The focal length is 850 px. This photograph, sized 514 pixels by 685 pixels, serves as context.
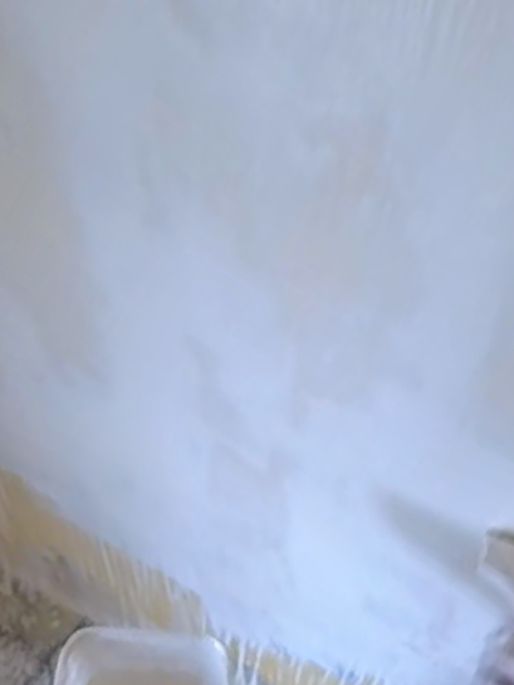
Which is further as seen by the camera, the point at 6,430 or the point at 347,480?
the point at 6,430

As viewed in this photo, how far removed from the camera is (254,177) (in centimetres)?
58.3

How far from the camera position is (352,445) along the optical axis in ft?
2.336

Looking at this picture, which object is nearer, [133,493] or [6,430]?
[133,493]

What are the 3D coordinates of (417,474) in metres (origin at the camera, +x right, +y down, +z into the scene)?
(0.133, 0.110, 0.705)

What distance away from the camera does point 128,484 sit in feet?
3.166

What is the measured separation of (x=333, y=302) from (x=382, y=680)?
2.011ft

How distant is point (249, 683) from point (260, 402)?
776 millimetres

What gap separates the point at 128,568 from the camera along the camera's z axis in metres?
1.214

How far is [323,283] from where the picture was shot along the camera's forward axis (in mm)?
609

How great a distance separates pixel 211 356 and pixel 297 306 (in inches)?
5.03

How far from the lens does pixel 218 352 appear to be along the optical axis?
0.733 m

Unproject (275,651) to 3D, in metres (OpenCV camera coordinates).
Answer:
(0.028, 0.433, 1.156)

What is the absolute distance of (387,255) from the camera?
563 millimetres

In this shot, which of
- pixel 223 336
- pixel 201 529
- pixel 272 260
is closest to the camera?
pixel 272 260

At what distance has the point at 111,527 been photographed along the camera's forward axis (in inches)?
41.83

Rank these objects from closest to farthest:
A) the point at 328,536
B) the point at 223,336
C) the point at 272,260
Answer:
the point at 272,260 → the point at 223,336 → the point at 328,536

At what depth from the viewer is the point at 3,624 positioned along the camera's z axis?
1441 mm

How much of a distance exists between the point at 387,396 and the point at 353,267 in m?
0.119

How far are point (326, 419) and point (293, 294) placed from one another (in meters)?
0.125

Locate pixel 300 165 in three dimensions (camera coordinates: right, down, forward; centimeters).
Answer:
(2.8, -11.2, 56.1)

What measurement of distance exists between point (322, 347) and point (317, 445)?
0.121 m

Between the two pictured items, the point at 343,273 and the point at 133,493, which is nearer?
the point at 343,273
